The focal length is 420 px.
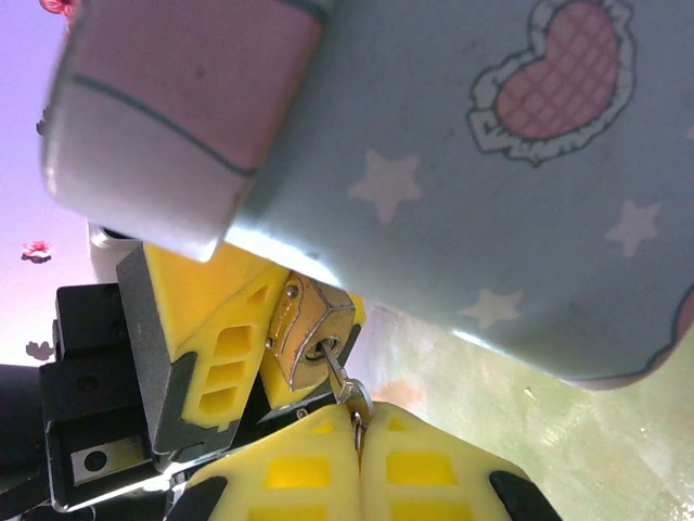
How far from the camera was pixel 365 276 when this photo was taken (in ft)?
0.216

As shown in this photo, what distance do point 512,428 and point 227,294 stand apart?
11.4 cm

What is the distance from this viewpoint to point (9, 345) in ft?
2.219

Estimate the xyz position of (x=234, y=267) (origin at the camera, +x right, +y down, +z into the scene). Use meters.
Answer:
(-0.027, 0.001, 0.099)

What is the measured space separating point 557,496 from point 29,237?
811 millimetres

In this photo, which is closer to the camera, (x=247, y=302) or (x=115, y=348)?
(x=247, y=302)

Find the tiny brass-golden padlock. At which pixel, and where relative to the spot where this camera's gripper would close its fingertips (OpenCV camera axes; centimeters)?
(309, 326), offset (-1.1, -2.2, 0.5)

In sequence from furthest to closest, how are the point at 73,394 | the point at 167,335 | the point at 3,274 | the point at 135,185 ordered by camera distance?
the point at 3,274 → the point at 73,394 → the point at 167,335 → the point at 135,185

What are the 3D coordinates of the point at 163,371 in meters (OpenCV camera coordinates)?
(-0.045, 0.027, 0.101)

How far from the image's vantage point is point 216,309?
96 millimetres

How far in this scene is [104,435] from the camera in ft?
0.433

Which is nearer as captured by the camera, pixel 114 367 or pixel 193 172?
pixel 193 172

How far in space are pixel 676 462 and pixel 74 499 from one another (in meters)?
0.159

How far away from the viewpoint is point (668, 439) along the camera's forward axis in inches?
3.80

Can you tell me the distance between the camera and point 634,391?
0.343ft

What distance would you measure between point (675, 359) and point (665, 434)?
0.018m

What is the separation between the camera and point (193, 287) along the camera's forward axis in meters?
0.100

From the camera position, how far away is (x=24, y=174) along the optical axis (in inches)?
26.61
